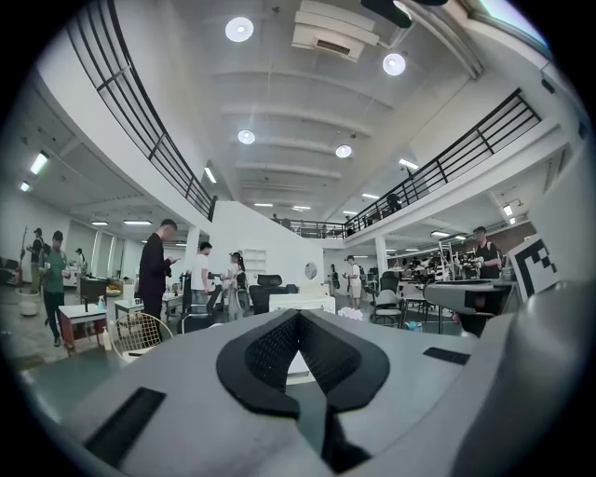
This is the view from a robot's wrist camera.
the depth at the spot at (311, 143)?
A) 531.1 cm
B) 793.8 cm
A
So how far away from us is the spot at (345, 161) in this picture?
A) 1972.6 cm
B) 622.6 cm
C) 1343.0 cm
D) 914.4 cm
B
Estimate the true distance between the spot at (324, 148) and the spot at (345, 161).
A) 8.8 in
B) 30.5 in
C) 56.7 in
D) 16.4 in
C
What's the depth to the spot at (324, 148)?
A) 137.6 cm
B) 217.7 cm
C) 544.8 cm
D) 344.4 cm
C
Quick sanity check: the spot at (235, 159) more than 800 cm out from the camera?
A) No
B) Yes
A
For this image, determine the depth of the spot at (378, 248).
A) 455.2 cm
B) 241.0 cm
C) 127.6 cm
A
